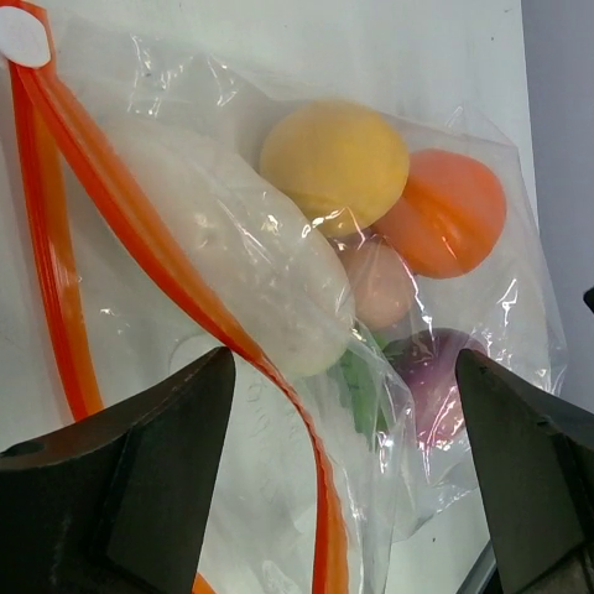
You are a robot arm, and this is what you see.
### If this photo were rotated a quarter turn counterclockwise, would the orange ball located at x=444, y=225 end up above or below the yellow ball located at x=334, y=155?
above

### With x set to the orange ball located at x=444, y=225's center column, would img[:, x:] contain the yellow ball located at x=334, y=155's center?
no

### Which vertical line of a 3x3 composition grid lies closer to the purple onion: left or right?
right

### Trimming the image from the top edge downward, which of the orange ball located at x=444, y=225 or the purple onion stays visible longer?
the purple onion

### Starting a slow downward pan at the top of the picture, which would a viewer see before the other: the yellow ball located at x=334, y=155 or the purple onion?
the yellow ball

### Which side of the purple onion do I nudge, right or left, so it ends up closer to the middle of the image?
right

